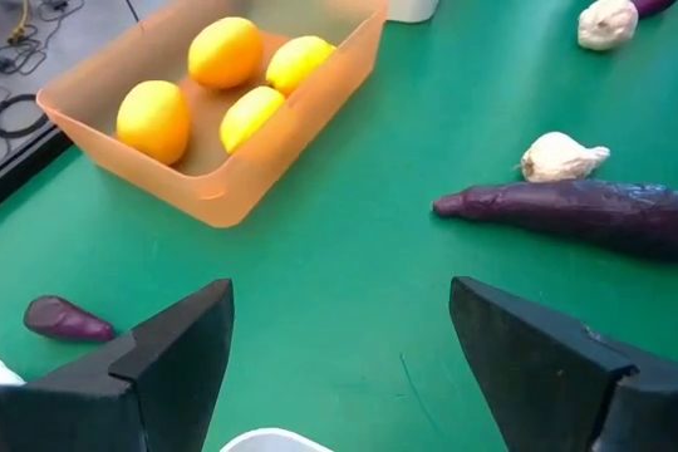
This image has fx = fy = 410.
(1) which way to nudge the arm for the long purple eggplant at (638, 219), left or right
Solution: Right.
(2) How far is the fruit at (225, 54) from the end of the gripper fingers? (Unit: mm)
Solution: 322 millimetres.
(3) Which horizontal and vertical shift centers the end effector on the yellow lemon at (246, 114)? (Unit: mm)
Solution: Left by 53 millimetres and up by 33 millimetres.
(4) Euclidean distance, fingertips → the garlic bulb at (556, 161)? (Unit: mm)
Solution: 237 millimetres.
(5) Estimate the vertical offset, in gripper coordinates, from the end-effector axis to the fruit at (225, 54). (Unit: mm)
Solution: Up by 80 millimetres.
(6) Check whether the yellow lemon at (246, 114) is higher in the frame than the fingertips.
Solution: Yes.
